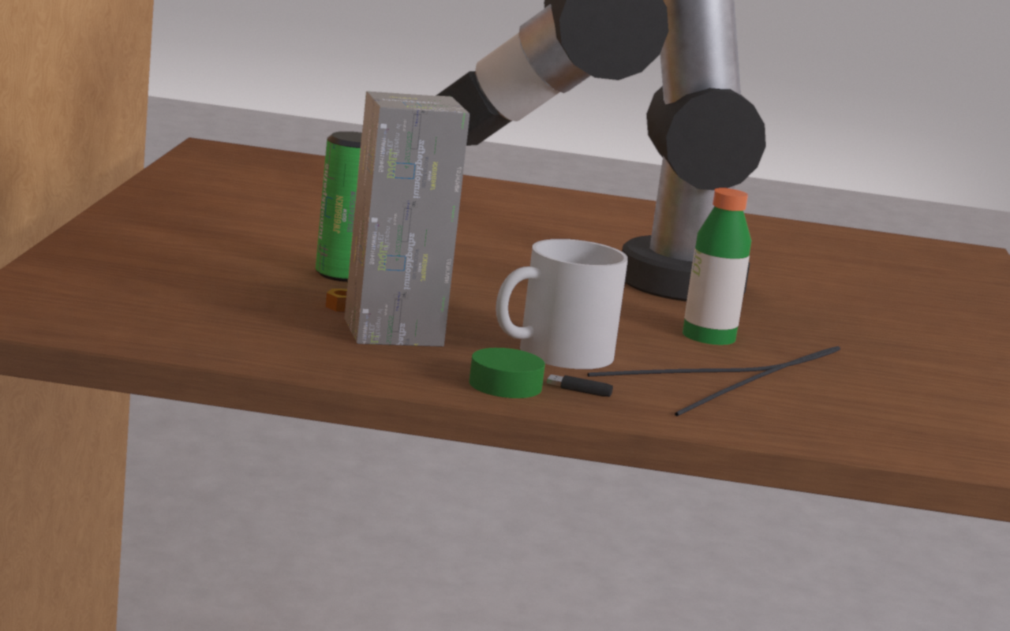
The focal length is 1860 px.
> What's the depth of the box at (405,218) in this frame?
154 centimetres
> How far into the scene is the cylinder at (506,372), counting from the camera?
148 centimetres
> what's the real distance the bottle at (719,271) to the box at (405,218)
30 centimetres
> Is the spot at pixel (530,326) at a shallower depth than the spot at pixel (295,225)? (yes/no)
Yes
